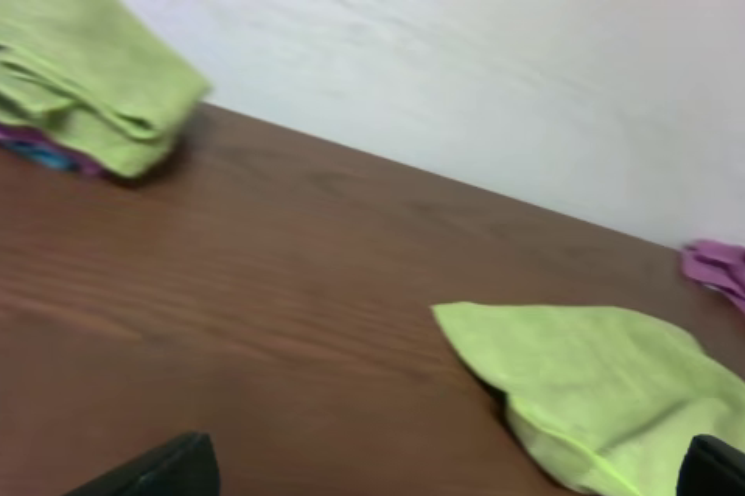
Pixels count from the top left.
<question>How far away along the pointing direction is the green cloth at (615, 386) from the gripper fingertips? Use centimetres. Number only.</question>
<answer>27.8</answer>
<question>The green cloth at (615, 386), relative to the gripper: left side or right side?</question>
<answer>right</answer>
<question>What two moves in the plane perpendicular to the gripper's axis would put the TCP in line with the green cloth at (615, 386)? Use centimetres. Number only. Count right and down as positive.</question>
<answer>(14.7, 20.0)</answer>
